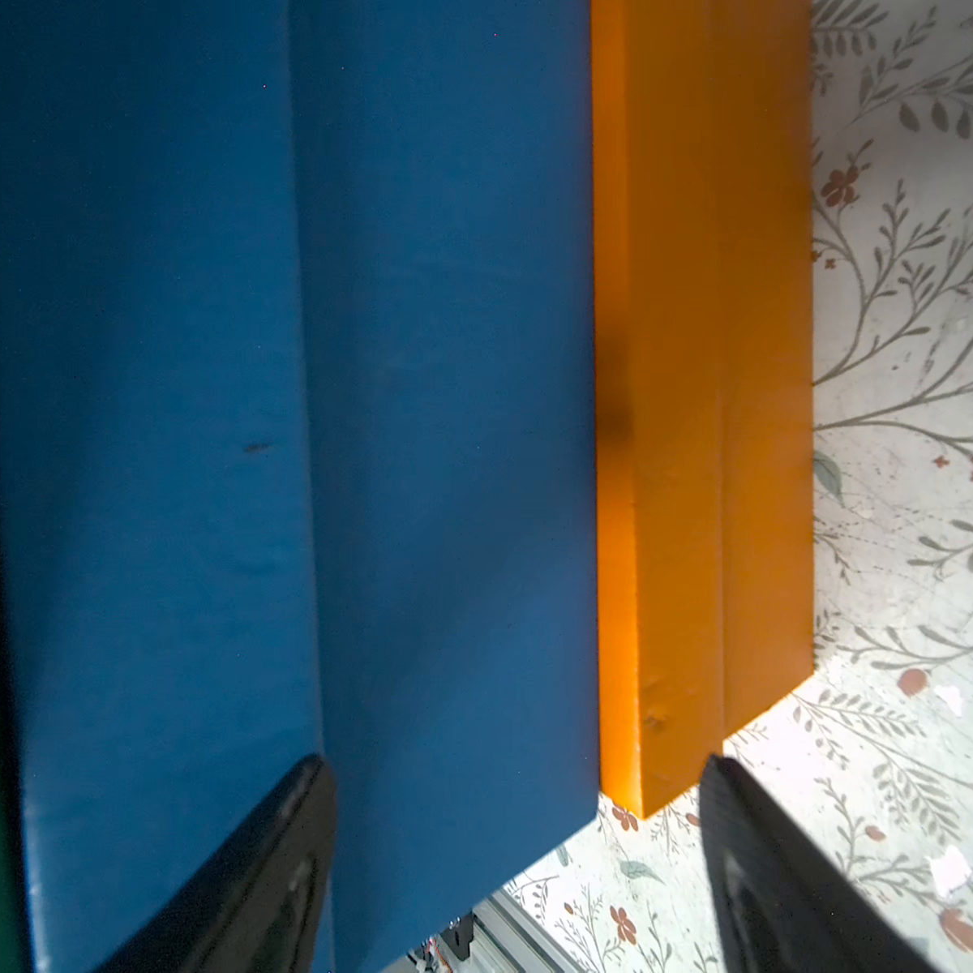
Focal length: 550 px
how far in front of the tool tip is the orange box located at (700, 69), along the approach 5.0 in
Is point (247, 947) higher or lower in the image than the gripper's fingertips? Lower
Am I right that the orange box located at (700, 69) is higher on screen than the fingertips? Yes
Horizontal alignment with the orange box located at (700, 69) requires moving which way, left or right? Right
